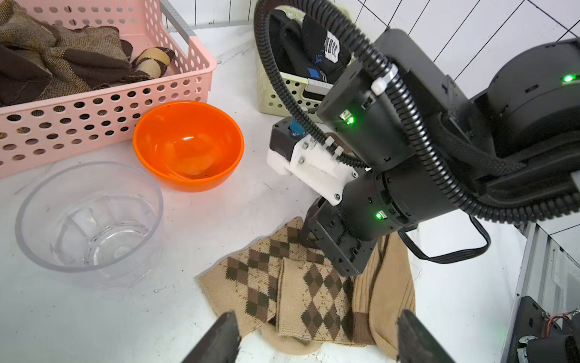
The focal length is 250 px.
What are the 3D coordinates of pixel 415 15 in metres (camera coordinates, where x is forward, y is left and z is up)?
(0.521, -0.273, 0.337)

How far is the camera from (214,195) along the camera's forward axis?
12.60 inches

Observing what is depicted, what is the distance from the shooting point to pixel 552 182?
0.104 meters

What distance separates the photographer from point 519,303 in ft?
1.254

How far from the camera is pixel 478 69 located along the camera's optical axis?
475mm

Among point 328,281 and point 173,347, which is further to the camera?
point 328,281

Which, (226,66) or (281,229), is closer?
(281,229)

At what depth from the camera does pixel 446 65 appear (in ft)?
1.685

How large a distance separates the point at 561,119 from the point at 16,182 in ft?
1.363

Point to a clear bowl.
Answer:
(88, 217)

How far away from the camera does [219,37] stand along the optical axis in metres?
0.485

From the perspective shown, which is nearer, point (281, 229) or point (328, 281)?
point (328, 281)

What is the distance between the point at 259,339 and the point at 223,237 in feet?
0.352

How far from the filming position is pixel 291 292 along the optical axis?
28.3 centimetres

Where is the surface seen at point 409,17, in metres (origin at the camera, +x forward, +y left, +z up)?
(0.532, -0.265, 0.338)

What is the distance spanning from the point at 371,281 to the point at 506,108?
9.53 inches

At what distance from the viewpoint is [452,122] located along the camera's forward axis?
4.62 inches

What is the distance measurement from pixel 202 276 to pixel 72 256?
0.106 meters
